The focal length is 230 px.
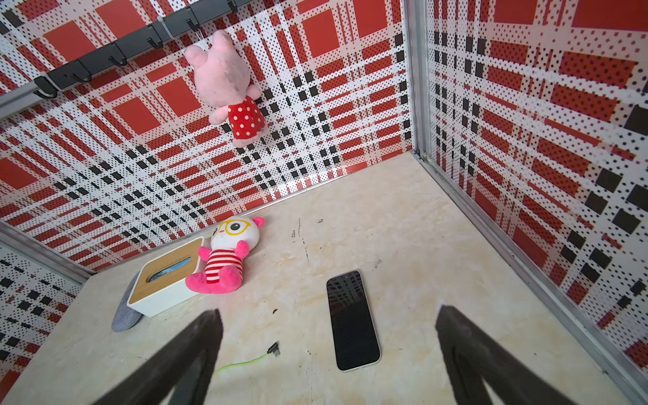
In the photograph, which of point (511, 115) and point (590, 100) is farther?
point (511, 115)

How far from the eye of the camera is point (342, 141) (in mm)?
678

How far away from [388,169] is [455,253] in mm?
294

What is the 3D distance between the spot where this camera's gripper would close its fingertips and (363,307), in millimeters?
333

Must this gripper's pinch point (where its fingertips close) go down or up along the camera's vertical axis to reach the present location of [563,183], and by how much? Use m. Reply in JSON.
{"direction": "up", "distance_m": 0.070}

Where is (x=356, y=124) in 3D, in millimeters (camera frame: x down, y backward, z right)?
(-201, -650, 85)

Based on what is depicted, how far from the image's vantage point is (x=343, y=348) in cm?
36.4

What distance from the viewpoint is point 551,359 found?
0.935ft

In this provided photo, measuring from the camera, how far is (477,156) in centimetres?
47.5

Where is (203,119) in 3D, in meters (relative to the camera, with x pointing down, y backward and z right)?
(-0.191, -0.585, -0.318)

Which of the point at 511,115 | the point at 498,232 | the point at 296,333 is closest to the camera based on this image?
the point at 511,115

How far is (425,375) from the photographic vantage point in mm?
314

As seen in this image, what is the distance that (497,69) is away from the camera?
34.9 cm

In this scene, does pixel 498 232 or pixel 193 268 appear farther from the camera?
pixel 193 268

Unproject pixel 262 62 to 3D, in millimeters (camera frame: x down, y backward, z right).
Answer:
(-297, -528, -150)

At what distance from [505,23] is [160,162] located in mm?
788

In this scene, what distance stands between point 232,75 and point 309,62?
0.190m

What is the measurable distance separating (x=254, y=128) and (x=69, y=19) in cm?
37.7

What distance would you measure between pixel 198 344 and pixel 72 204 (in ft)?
2.938

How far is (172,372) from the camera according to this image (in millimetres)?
69

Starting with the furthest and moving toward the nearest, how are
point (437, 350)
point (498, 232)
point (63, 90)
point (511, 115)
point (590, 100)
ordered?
point (63, 90) → point (498, 232) → point (511, 115) → point (437, 350) → point (590, 100)

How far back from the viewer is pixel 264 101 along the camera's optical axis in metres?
0.582

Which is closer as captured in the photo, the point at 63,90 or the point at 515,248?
the point at 515,248

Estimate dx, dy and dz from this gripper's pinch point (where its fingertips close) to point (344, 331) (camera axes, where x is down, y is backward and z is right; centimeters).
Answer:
(15.6, -28.6, 2.9)

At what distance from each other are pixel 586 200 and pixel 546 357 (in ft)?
0.633

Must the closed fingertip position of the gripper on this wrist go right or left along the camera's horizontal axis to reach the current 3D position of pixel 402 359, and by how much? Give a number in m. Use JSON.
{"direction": "right", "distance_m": 0.111}

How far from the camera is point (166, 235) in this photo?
0.782 m
